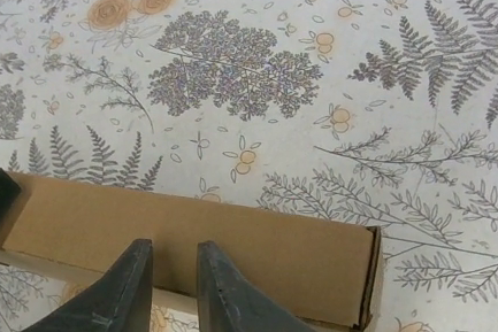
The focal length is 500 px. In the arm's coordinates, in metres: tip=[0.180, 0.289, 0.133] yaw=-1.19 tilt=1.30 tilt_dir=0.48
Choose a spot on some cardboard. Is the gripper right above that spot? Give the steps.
Cardboard: pixel (308, 259)
Spot straight below the gripper: (181, 259)
Error right in the picture ≈ 0.038 m
Error up in the picture ≈ -0.004 m
Picture right, in the arm's axes = (cos(yaw), sin(yaw)) = (cos(-1.19), sin(-1.19)) = (0.372, -0.928)
Picture up, in the arm's axes = (-sin(yaw), cos(yaw)) = (0.928, 0.372)
Move = error right × picture right + error up × picture up = 0.038 × (0.372, -0.928) + (-0.004) × (0.928, 0.372) = (0.010, -0.037) m
Goal = tip + move = (0.180, 0.289) + (0.010, -0.037) = (0.190, 0.252) m
Length of the move = √(0.010² + (-0.037)²) = 0.038 m
Lined up (within 0.02 m)? 0.038 ≥ 0.02, so no
